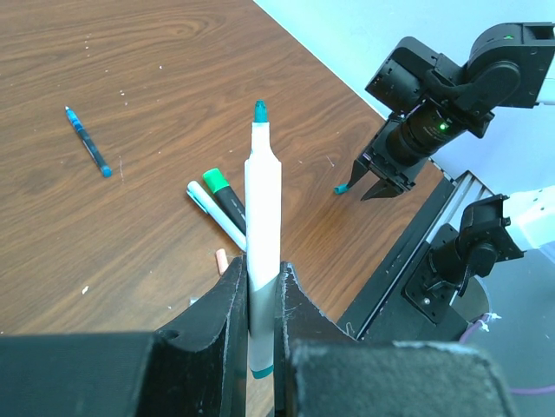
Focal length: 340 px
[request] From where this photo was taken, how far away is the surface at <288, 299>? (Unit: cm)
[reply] 9.7 cm
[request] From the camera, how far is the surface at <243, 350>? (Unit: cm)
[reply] 10.5 cm
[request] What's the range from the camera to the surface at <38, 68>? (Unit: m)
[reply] 0.470 m
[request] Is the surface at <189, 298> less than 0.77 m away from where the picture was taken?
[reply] Yep
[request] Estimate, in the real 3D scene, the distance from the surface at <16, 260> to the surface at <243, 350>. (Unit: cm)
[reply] 35.1 cm
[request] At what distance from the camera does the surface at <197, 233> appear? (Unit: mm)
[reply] 432 mm
